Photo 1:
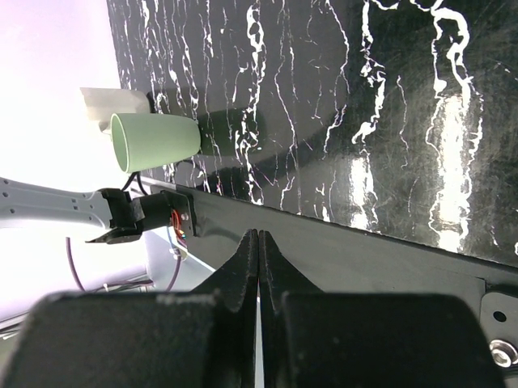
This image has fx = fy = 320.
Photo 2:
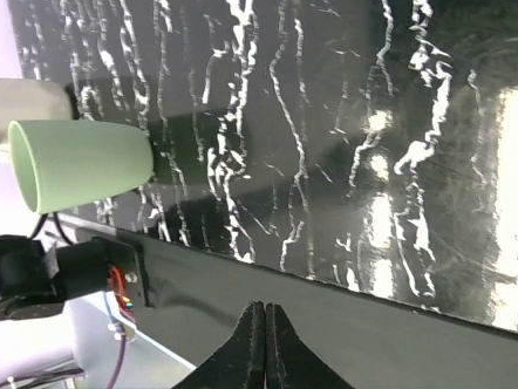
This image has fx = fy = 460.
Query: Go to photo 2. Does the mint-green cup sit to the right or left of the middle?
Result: left
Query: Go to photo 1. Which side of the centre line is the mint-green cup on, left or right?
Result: left
